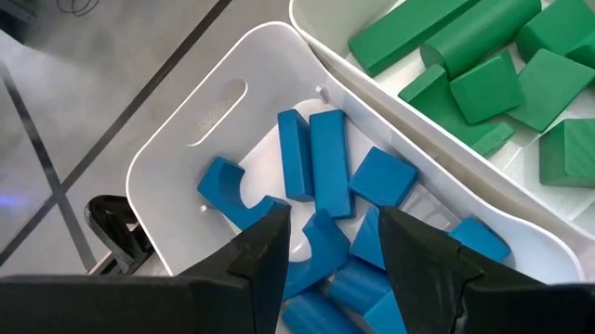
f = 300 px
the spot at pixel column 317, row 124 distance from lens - 20.9 centimetres
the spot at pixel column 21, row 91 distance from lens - 202.8 centimetres
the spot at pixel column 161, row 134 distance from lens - 18.0 centimetres
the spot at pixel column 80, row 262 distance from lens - 150.0 centimetres
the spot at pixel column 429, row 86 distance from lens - 18.4 centimetres
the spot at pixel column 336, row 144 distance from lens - 20.2 centimetres
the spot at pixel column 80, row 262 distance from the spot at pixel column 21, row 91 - 137.8 centimetres
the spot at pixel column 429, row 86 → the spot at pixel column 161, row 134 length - 16.5 centimetres
